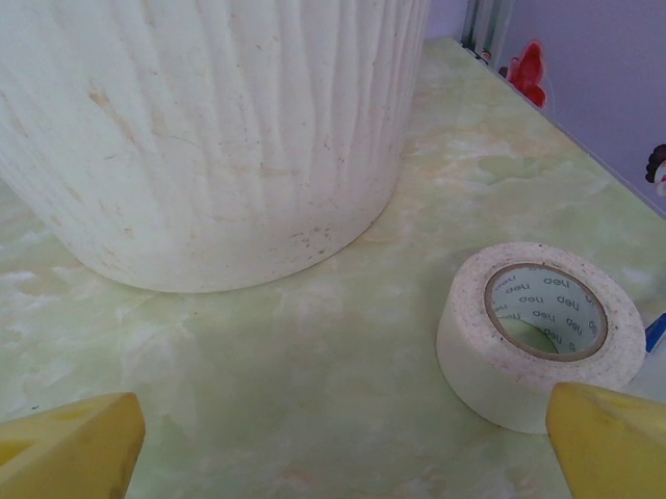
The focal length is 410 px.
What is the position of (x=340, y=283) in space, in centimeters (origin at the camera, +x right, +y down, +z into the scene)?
(0.2, 1.6, 20.2)

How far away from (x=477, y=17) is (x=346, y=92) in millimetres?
352

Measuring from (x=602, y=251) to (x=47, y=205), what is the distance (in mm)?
265

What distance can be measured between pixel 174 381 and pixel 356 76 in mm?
142

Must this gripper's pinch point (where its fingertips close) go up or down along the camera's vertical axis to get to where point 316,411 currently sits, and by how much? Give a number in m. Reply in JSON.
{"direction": "down", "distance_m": 0.027}

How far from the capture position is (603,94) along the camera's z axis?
31.9cm

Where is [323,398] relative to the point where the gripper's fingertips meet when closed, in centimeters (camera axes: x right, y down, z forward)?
(-0.7, 2.4, 7.0)

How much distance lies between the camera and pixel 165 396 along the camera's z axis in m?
0.166

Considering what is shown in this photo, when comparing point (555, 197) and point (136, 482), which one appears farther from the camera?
point (555, 197)

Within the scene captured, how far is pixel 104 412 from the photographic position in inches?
3.18

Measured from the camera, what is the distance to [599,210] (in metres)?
0.231

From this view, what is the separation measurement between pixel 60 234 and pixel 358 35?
0.530 ft

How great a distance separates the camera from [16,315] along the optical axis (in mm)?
195

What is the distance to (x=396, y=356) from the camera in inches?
6.87

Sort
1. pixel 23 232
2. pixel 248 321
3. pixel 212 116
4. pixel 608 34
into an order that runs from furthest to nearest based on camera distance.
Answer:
pixel 608 34 → pixel 23 232 → pixel 248 321 → pixel 212 116

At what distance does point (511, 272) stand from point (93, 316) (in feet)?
0.623

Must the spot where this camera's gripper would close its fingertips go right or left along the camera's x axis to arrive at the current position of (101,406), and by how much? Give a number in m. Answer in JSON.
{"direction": "left", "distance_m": 0.050}

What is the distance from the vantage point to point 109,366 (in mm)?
176

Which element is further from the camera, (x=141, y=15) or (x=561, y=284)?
(x=561, y=284)

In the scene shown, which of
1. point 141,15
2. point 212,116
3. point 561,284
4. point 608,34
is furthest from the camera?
point 608,34

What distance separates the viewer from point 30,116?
4.92 inches

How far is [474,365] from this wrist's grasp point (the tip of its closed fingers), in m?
0.069

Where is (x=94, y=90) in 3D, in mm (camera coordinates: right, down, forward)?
(-70, -46, 116)

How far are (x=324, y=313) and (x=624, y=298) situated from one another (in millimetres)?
120

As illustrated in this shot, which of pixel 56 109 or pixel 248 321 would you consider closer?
pixel 56 109

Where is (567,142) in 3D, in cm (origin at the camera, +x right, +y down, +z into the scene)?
(16.0, -7.4, 27.7)

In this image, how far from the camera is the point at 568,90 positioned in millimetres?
350
